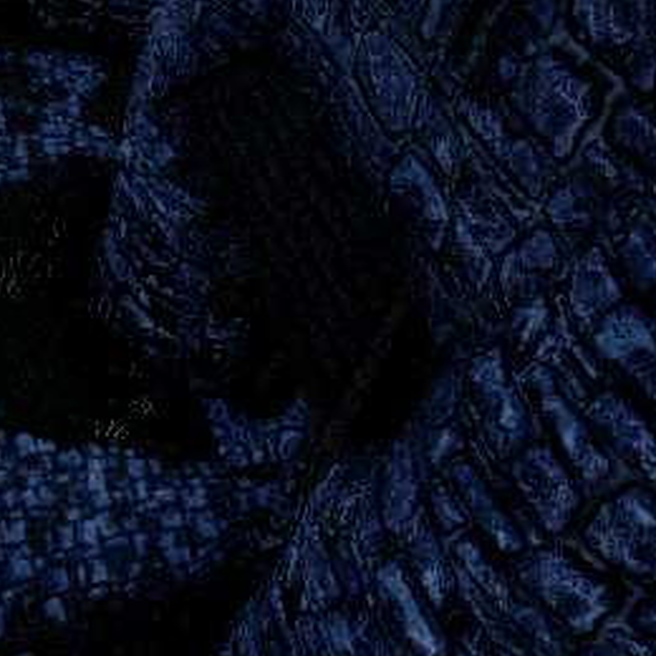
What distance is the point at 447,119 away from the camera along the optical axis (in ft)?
24.0

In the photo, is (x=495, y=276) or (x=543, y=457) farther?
(x=495, y=276)

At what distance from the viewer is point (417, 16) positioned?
7532 millimetres

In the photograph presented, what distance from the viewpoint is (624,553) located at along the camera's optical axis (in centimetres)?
555

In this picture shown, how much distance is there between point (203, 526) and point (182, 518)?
1.09 feet

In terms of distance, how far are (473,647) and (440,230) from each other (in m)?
3.55

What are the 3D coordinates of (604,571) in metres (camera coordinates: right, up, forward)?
(1.84, -1.63, 5.74)

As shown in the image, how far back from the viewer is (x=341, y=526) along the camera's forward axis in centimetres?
810

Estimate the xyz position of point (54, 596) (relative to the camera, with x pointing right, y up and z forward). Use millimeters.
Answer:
(-3804, -3670, 11116)

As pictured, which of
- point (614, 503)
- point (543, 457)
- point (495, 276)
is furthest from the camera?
point (495, 276)

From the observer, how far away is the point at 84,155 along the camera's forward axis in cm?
1767

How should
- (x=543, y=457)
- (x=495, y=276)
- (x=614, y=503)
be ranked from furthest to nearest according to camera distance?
(x=495, y=276) → (x=543, y=457) → (x=614, y=503)

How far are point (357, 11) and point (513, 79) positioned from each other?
2.65m

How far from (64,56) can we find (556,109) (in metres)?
17.2

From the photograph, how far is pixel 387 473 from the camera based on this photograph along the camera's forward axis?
7643 mm

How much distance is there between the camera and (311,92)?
9.50 metres

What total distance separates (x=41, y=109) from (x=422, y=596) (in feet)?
50.8

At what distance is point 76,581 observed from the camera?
37.3ft

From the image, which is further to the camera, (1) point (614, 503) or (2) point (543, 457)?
(2) point (543, 457)

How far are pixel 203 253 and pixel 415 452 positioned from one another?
6.61 meters

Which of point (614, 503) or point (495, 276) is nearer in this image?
point (614, 503)

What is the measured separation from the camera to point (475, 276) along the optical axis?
23.7 feet

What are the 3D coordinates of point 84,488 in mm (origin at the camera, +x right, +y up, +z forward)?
(-3787, -2438, 12364)
